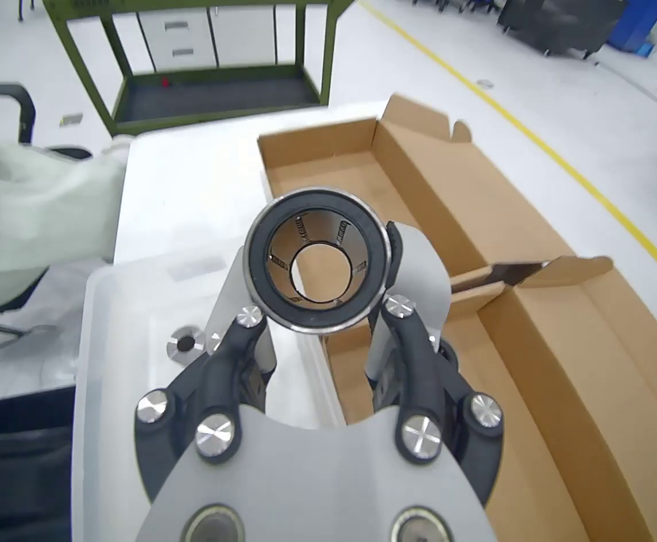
Q: What's the depth to the metal sleeve at (256,260)?
[a] 2.7 inches
[b] 1.8 inches
[c] 3.9 inches
A: c
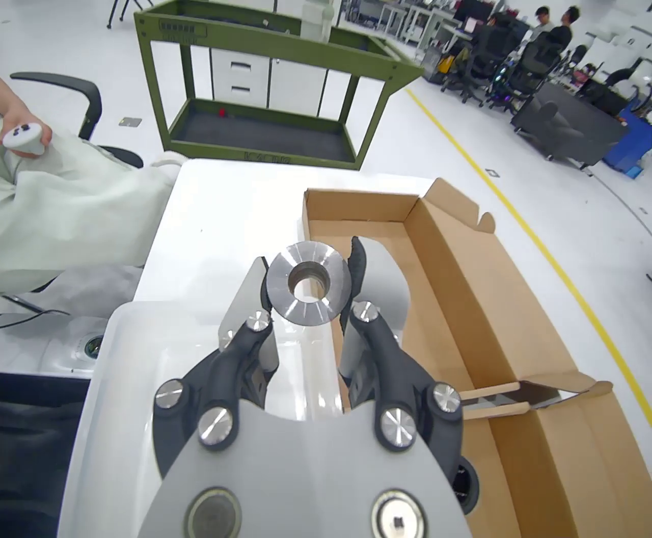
Q: What's the depth to the surface at (554,294)?
[a] 234.0 inches
[b] 500.4 inches
[c] 109.4 inches
[d] 51.2 inches
A: d
